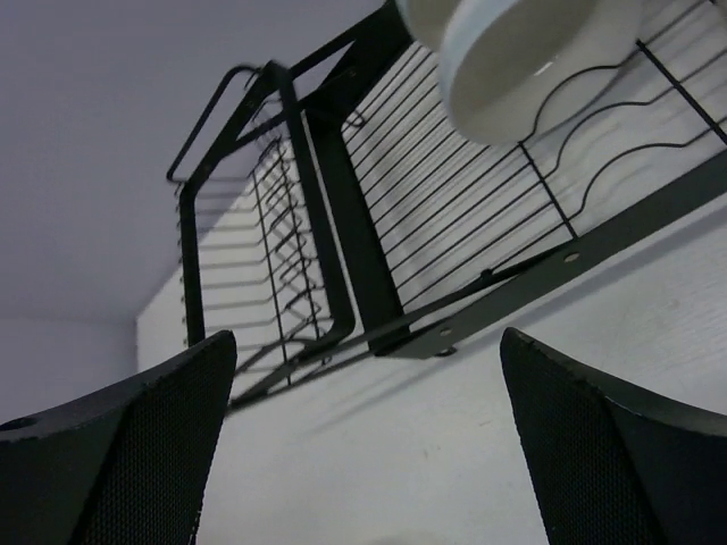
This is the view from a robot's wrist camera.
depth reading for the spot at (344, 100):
45.2 centimetres
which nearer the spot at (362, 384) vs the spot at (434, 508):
the spot at (434, 508)
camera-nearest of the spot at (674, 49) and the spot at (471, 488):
the spot at (674, 49)
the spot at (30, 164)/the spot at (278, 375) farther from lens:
the spot at (30, 164)
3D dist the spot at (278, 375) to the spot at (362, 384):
13.7 centimetres
